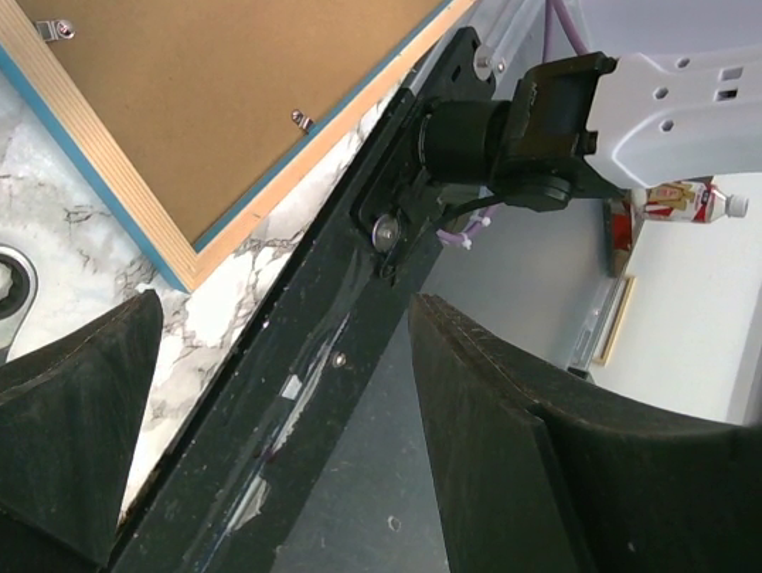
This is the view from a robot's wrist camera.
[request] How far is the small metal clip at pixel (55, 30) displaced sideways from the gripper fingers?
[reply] left: 99 mm
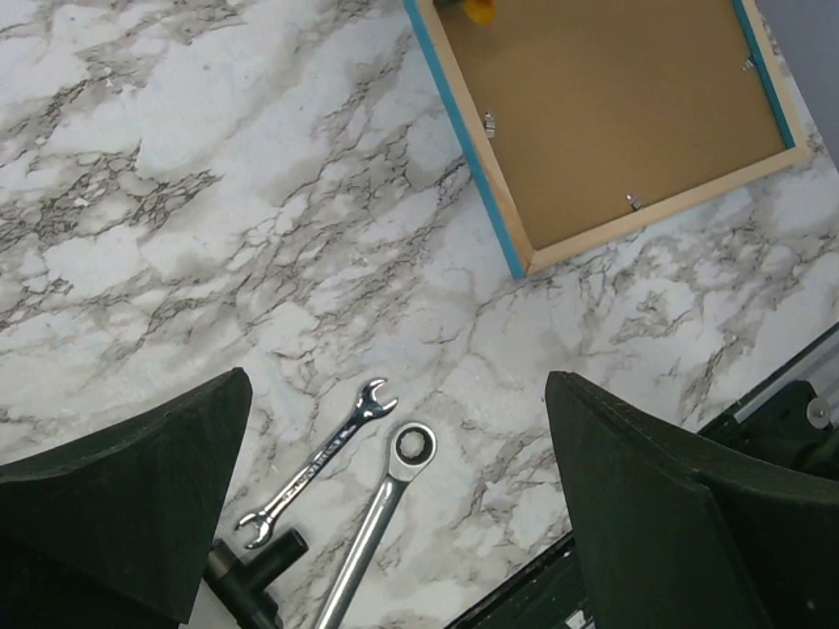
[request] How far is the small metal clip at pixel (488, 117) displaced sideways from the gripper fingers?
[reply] right: 60 mm
